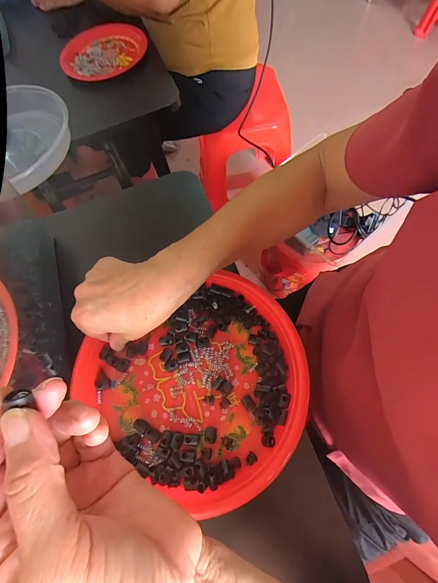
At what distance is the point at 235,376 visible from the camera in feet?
1.018

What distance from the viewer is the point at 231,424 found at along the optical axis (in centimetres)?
29.4

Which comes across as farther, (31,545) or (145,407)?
(145,407)

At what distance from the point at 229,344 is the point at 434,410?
0.186 metres

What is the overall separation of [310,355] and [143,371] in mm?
230

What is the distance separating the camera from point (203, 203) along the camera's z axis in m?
0.420

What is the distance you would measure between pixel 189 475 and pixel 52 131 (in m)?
0.571

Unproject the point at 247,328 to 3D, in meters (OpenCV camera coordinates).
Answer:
(0.033, 0.043, 0.330)

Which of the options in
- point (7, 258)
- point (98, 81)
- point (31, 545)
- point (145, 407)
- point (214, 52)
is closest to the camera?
point (31, 545)

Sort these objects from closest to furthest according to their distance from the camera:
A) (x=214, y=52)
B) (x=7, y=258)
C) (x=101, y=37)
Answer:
(x=7, y=258) < (x=101, y=37) < (x=214, y=52)

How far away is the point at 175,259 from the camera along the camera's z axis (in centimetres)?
25.7

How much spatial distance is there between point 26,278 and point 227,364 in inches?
9.64

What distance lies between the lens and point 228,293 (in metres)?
0.336

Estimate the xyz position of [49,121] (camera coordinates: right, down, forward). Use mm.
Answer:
(-298, -299, 502)

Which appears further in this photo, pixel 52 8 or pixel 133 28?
pixel 52 8

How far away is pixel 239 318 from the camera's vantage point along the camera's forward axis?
0.333m

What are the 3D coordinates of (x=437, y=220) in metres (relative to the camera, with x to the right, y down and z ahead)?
(0.151, -0.049, 0.197)

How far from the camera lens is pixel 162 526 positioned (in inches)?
5.34

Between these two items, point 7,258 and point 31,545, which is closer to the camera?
point 31,545

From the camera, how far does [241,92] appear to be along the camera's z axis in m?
0.744

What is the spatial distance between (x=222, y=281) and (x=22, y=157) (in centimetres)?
44.6

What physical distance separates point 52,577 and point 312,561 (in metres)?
0.230

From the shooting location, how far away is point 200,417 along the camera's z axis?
29.9 cm
